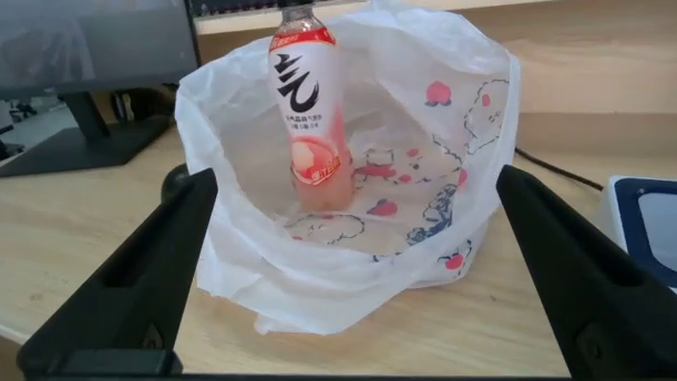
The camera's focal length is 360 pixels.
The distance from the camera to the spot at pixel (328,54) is 30.3 centimeters.
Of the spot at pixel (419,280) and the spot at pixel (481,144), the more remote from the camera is the spot at pixel (481,144).
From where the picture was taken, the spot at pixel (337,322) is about 23.1 centimeters away.
